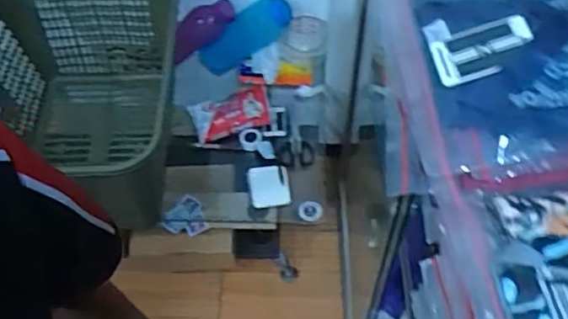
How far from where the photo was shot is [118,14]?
4.887 feet

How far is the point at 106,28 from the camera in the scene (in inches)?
59.49

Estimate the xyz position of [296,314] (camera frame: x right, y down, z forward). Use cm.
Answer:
(3.2, 40.1, 163.3)

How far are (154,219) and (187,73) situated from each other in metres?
0.41

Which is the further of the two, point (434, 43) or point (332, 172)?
point (332, 172)

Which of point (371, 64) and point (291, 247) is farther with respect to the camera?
point (291, 247)

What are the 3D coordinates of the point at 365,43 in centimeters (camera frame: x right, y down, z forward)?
(19.0, -27.2, 148.4)

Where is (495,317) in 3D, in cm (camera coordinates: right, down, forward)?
(15.4, 11.6, 46.1)

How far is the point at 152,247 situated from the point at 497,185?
1111 millimetres

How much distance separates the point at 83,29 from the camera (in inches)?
59.33

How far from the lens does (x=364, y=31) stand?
4.787 ft

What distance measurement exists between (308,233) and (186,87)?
51.7cm

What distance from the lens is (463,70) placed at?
0.57m

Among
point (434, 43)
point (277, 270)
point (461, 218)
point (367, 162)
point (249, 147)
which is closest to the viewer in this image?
point (461, 218)

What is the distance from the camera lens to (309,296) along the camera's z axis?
165.1 centimetres

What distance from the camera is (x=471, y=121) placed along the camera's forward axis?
542 mm

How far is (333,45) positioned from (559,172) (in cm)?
102.9

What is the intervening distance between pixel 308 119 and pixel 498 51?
4.218 ft

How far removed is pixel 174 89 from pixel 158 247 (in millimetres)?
455

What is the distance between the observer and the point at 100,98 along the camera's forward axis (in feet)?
5.32

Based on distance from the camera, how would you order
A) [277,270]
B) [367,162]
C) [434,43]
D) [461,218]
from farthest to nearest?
[367,162], [277,270], [434,43], [461,218]

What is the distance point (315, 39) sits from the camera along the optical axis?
1.52 meters
